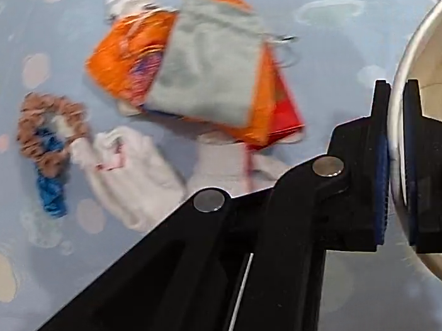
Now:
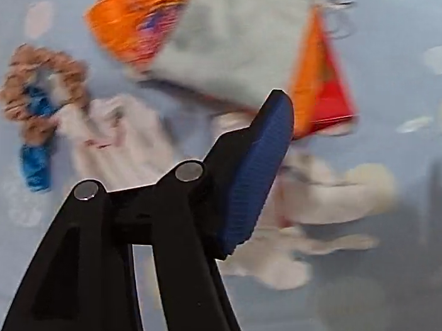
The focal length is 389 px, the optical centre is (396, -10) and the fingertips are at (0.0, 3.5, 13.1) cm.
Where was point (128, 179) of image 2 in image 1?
[134, 193]
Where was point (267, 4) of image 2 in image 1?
[229, 45]
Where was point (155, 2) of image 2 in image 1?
[141, 51]
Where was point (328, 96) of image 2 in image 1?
[281, 112]
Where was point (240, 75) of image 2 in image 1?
[214, 102]
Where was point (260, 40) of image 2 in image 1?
[226, 73]
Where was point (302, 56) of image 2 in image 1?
[258, 83]
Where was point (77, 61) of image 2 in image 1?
[77, 104]
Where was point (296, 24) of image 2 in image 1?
[252, 58]
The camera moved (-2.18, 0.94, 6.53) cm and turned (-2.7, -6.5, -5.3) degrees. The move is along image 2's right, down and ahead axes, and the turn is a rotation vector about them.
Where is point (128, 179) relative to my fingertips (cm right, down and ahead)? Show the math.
Match in image 1: (134, 193)
Lens distortion: too large to triangulate
Depth by eye ≈ 16.8 cm
Right of the camera ≈ -15.9 cm
Down from the camera ≈ 11.2 cm
From the fingertips = (right, down, depth) − fingertips = (-15.9, 11.2, 16.8) − (0.0, 3.5, 13.1) = (-15.9, 7.7, 3.7) cm
Between the fingers? no
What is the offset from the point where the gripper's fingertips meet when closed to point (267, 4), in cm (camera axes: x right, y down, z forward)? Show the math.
Match in image 1: (229, 45)
Lens distortion: too large to triangulate
Depth by eye ≈ 20.6 cm
Right of the camera ≈ -7.1 cm
Down from the camera ≈ 0.8 cm
From the fingertips = (right, down, depth) − fingertips = (-7.1, 0.8, 20.6) − (0.0, 3.5, 13.1) = (-7.1, -2.7, 7.5) cm
Between the fingers? no
